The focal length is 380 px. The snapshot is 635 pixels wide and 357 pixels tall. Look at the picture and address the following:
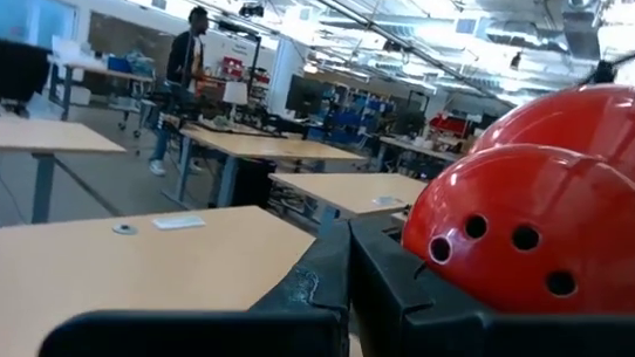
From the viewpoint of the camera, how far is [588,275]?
0.310 feet

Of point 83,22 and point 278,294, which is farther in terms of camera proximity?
point 83,22

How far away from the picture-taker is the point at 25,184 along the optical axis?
3212 mm

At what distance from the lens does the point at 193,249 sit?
1265 mm

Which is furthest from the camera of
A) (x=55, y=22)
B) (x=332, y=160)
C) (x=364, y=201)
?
(x=55, y=22)

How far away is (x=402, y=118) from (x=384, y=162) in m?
0.801

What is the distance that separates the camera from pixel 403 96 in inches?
220.29

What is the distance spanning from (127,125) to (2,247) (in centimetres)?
541.8

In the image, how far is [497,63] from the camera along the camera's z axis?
5258 millimetres

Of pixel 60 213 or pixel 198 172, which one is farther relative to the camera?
pixel 198 172

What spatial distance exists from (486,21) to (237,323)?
19.266 feet

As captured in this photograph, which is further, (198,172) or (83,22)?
(83,22)

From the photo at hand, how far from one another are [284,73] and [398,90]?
1.715m

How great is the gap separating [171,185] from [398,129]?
3.158 metres

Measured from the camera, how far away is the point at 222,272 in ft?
3.829

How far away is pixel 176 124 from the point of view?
3657 millimetres

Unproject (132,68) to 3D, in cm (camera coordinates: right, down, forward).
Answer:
(-282.8, -168.8, 574.6)

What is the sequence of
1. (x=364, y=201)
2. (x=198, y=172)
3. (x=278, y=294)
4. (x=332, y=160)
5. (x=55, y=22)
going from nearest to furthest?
1. (x=278, y=294)
2. (x=364, y=201)
3. (x=332, y=160)
4. (x=198, y=172)
5. (x=55, y=22)

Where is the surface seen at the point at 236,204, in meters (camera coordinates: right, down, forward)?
(-0.733, 0.231, 3.425)

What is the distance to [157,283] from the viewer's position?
1019mm

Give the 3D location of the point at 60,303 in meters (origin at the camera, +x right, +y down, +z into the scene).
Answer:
(-0.575, 0.280, 0.846)

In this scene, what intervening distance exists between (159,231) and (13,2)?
5.690m

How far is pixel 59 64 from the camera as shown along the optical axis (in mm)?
5140
